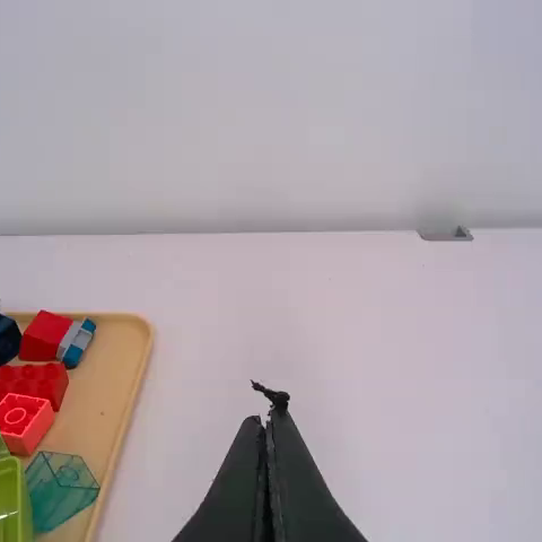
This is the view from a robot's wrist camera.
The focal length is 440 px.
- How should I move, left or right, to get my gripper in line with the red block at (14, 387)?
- Left.
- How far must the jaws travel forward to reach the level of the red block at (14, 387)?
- 17.7 centimetres.
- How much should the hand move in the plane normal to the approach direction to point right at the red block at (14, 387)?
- Left 18.1 centimetres and down 13.9 centimetres.
